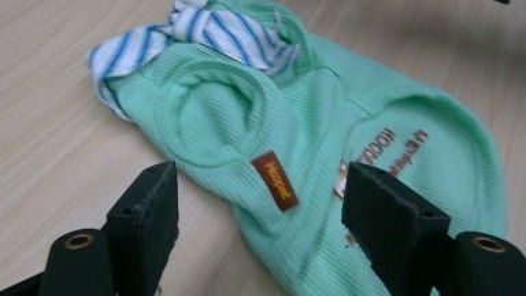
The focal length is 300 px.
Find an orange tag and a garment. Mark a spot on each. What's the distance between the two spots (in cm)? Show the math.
Orange tag: pixel (274, 180), depth ≈ 15.0 cm
Garment: pixel (328, 117), depth ≈ 17.6 cm
Offset in the image plane ≈ 5.0 cm
Depth offset = 17.6 − 15.0 = 2.6 cm
Total distance = √(offset in the image plane² + depth offset²) = √(5.0² + 2.6²) = 5.6 cm
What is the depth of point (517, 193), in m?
0.190
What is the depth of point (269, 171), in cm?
15.1
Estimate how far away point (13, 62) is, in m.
0.198
